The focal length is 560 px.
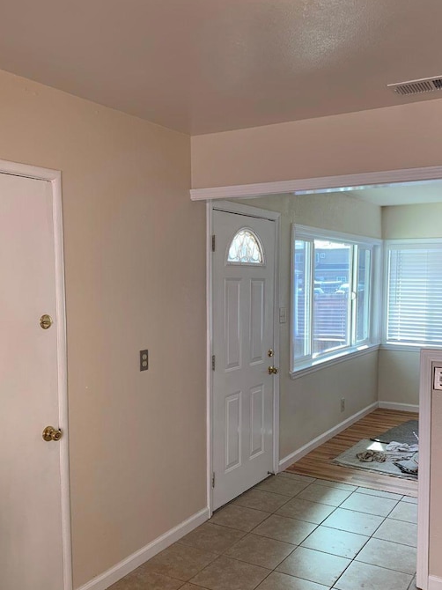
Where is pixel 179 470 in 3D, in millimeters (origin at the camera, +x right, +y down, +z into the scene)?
(-258, 1085, 3402)

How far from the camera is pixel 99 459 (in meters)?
2.82

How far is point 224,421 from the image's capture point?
3834mm

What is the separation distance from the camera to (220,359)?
3787mm

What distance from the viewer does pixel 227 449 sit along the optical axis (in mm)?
3868

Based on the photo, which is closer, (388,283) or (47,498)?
(47,498)

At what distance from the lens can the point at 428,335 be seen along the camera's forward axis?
21.7 feet

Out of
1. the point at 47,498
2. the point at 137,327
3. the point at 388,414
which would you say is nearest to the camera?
the point at 47,498

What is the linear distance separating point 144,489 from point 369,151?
2190 mm

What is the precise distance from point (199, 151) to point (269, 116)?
63 cm

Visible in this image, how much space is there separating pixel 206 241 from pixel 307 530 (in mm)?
1952

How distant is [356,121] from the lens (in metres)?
2.89

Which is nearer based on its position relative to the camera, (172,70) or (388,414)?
(172,70)

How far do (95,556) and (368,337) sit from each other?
15.3 ft

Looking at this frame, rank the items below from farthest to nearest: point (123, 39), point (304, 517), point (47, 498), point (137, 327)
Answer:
1. point (304, 517)
2. point (137, 327)
3. point (47, 498)
4. point (123, 39)

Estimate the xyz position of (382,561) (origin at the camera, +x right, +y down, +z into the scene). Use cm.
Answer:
(92, 151, 310)

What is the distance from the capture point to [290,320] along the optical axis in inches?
185

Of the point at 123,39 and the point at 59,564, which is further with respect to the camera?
the point at 59,564

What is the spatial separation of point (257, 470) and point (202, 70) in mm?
2975

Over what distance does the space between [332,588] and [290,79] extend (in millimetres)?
2477

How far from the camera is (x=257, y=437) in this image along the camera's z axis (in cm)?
422

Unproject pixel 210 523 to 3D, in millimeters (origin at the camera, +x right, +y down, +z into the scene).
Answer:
(-67, 1499, 3598)

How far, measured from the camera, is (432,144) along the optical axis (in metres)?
2.68
